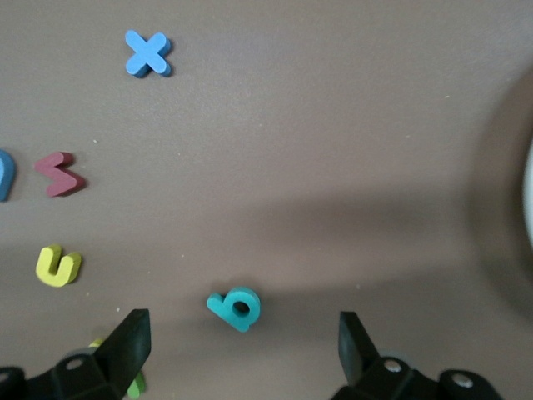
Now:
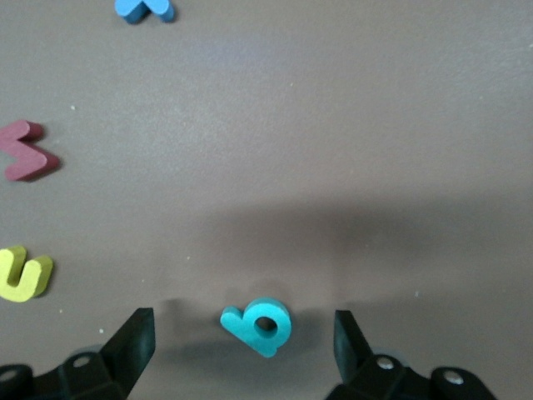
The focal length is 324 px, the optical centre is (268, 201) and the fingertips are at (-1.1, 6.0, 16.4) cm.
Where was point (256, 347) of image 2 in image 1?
[234, 324]
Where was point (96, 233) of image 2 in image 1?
[113, 236]
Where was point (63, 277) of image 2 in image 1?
[89, 268]
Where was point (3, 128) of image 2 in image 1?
[44, 158]
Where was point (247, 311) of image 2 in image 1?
[227, 297]
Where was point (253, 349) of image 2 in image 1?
[231, 325]
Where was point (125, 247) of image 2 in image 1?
[135, 247]
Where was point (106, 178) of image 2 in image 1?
[120, 194]
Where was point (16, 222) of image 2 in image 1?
[53, 226]
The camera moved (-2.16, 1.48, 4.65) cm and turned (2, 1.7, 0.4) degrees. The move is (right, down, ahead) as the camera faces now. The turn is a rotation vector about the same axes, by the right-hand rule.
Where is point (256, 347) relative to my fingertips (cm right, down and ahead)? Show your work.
Match in image 1: (234, 324)
Lens distortion: small
Without the rotation = (234, 324) rotated by (-2, -1.7, -0.4) degrees = (225, 338)
Parallax in x = 225 - 256 = -31 px
Pixels from centre = 225 - 268 = -43 px
Depth = (focal length × move right - pixels from centre × move ahead) / parallax = (324 × (-2.16) - (-43) × 4.65) / (-31) = (-699.84 - (-199.95)) / (-31) = -499.89 / (-31) = 16.1 cm
Right of the camera = (x - centre x) × depth / focal length = (256 - 268) × 16.1 / 324 = -0.6 cm
Down from the camera = (y - centre y) × depth / focal length = (347 - 201) × 16.1 / 324 = 7.3 cm
Offset = (right, down, depth) - fingertips = (-0.6, 7.3, 16.1) - (-1.1, 6.0, 16.4) = (0.5, 1.3, -0.3) cm
Between the fingers? maybe
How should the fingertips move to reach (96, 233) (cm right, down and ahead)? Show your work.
Match in image 1: (113, 236)
Lens distortion: small
Without the rotation = (113, 236) rotated by (-2, -1.7, -0.4) degrees = (101, 249)
Parallax in y = 249 - 233 = 16 px
Pixels from centre = 249 - 201 = 48 px
Depth = (focal length × move down - pixels from centre × move ahead) / parallax = (324 × 1.48 - 48 × 4.65) / 16 = (479.52 - 223.2) / 16 = 256.32 / 16 = 16.0 cm
Right of the camera ≈ -8.6 cm
Down from the camera ≈ 1.6 cm
Offset = (right, down, depth) - fingertips = (-8.6, 1.6, 16.0) - (-1.1, 6.0, 16.4) = (-7.5, -4.4, -0.4) cm
Between the fingers? no
